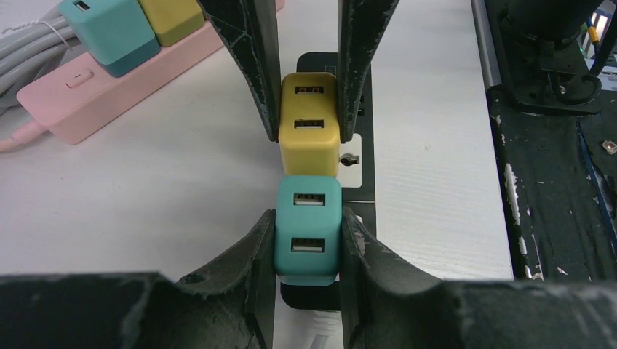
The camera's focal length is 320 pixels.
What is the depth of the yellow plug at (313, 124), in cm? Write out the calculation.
Physical span: about 2.4 cm
Endpoints: (280, 124), (338, 124)
Apparent span = 338 - 280 = 58 px
Depth = focal length * physical span / apparent span = 320 * 2.4 / 58 = 13.2 cm
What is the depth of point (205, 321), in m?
0.048
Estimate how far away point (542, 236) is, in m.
0.204
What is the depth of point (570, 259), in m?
0.197
